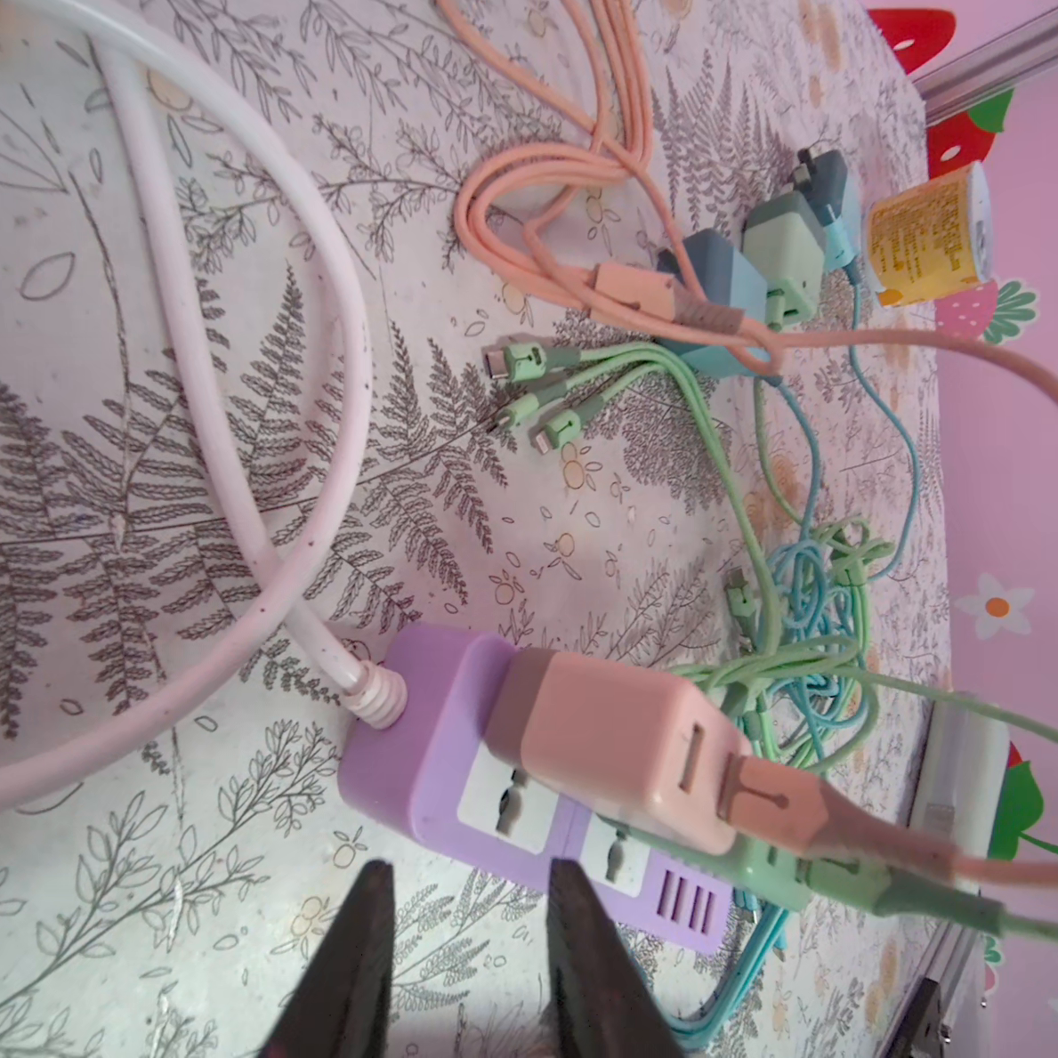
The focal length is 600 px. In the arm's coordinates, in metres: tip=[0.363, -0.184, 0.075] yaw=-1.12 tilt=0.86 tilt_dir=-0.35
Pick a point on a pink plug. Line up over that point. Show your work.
Pink plug: pixel (617, 738)
Going straight down, the gripper lands at: (292, 798)
Gap right in the picture ~ 0.036 m
Gap up in the picture ~ 0.018 m
Picture right, in the arm's axes = (cos(yaw), sin(yaw)) = (cos(-1.12), sin(-1.12)) = (0.436, -0.900)
Picture up, in the arm's axes = (-sin(yaw), cos(yaw)) = (0.900, 0.436)
Move = gap right * picture right + gap up * picture up = 0.036 * (0.436, -0.900) + 0.018 * (0.900, 0.436) = (0.032, -0.025) m
Target = tip + move = (0.363, -0.184) + (0.032, -0.025) = (0.395, -0.209) m
Length of the move = sqrt(0.032**2 + (-0.025)**2) = 0.041 m
Lined up before the move (within 0.02 m)? 0.041 >= 0.02, so no
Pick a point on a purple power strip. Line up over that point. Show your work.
Purple power strip: pixel (432, 758)
Going straight down, the gripper lands at: (292, 798)
Gap right in the picture ~ 0.019 m
Gap up in the picture ~ 0.011 m
Picture right, in the arm's axes = (cos(yaw), sin(yaw)) = (cos(-1.12), sin(-1.12)) = (0.436, -0.900)
Picture up, in the arm's axes = (-sin(yaw), cos(yaw)) = (0.900, 0.436)
Move = gap right * picture right + gap up * picture up = 0.019 * (0.436, -0.900) + 0.011 * (0.900, 0.436) = (0.018, -0.012) m
Target = tip + move = (0.363, -0.184) + (0.018, -0.012) = (0.381, -0.196) m
Length of the move = sqrt(0.018**2 + (-0.012)**2) = 0.022 m
Lined up before the move (within 0.02 m)? 0.022 >= 0.02, so no
